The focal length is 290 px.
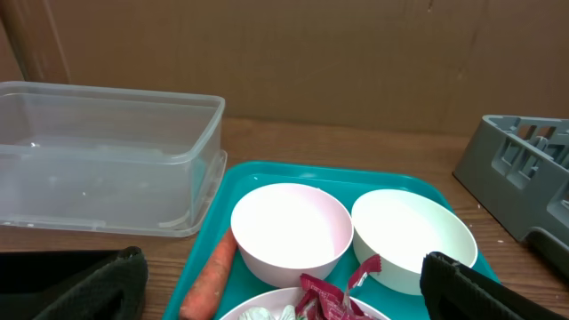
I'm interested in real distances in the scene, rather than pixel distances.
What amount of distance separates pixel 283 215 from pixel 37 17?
1.927 feet

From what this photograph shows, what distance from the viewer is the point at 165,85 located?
585mm

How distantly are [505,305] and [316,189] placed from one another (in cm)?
25.9

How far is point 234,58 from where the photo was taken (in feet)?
1.820

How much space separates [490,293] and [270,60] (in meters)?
0.544

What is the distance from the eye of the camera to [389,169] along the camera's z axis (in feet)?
1.579

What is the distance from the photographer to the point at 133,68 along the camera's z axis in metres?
0.568

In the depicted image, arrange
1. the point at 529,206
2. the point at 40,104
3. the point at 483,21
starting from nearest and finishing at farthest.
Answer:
the point at 529,206 < the point at 40,104 < the point at 483,21

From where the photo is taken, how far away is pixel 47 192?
0.288 metres

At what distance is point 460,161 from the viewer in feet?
1.525

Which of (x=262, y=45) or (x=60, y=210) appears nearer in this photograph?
(x=60, y=210)

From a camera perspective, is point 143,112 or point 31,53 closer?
point 143,112

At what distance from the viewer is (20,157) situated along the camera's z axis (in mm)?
260

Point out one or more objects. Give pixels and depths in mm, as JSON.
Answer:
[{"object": "wrapper", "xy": [331, 298], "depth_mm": 224}]

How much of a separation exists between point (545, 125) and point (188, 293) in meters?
0.548

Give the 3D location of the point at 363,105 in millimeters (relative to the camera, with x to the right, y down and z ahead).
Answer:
(161, -114, 597)

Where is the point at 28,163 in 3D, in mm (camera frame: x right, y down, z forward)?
(-237, 2, 264)

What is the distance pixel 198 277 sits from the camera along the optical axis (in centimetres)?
24.6
